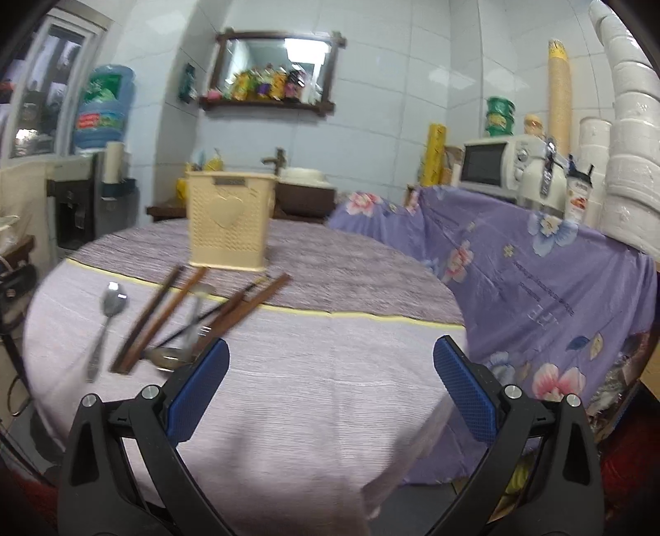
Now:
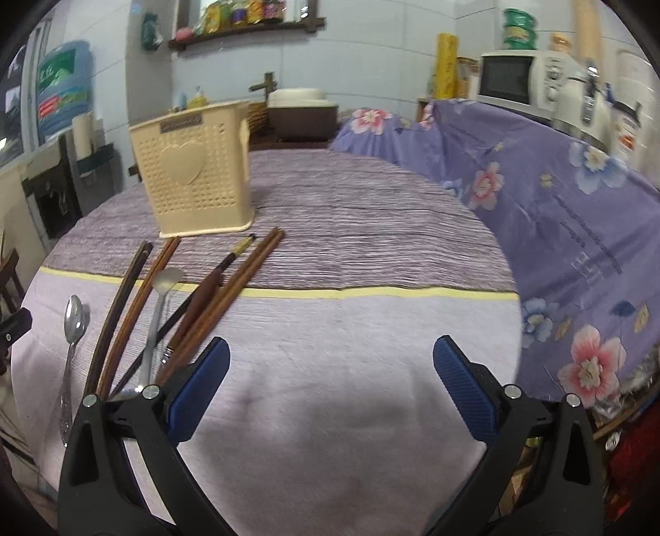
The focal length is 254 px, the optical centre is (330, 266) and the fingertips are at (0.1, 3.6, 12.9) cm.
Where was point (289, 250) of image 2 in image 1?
[294, 288]
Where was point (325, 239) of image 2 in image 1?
[320, 284]
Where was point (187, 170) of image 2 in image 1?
[227, 218]
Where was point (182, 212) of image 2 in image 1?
[214, 249]
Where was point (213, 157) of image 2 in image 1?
[249, 212]
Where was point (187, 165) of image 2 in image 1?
[227, 214]
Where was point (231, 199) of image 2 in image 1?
[255, 247]
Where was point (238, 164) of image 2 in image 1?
[264, 222]
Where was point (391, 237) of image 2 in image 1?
[369, 287]
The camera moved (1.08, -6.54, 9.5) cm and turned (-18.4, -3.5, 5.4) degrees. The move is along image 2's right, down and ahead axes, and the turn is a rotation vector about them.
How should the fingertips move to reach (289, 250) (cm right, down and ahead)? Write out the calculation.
Same point in image 1: (294, 288)
Lens distortion: small
Without the rotation = (294, 288) rotated by (18.4, 3.5, -5.4) degrees = (308, 208)
Disparity in y = 208 − 250 = -42 px
Pixels from centre = 208 − 266 = -58 px
Depth = (focal length × move down − pixels from centre × move ahead) / disparity = (254 × (-6.54) − (-58) × 9.5) / (-42) = (-1661.16 − (-551)) / (-42) = -1110.16 / (-42) = 26.4 cm
Right of the camera = (x − centre x) × depth / focal length = (289 − 330) × 26.4 / 254 = -4.3 cm
Down from the camera = (y − centre y) × depth / focal length = (250 − 266) × 26.4 / 254 = -1.7 cm
Offset = (right, down, depth) − fingertips = (-4.3, -1.7, 26.4) − (0.1, 3.6, 12.9) = (-4.4, -5.3, 13.5) cm
Would closing now pinch that exact spot? no
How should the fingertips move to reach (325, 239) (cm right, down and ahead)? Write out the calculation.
Same point in image 1: (320, 284)
Lens distortion: small
Without the rotation = (320, 284) rotated by (18.4, 3.5, -5.4) degrees = (333, 201)
Disparity in y = 201 − 239 = -38 px
Pixels from centre = 201 − 266 = -65 px
Depth = (focal length × move down − pixels from centre × move ahead) / disparity = (254 × (-6.54) − (-65) × 9.5) / (-38) = (-1661.16 − (-617.5)) / (-38) = -1043.66 / (-38) = 27.5 cm
Right of the camera = (x − centre x) × depth / focal length = (325 − 330) × 27.5 / 254 = -0.5 cm
Down from the camera = (y − centre y) × depth / focal length = (239 − 266) × 27.5 / 254 = -2.9 cm
Offset = (right, down, depth) − fingertips = (-0.5, -2.9, 27.5) − (0.1, 3.6, 12.9) = (-0.6, -6.5, 14.6) cm
Would closing now pinch that exact spot? no
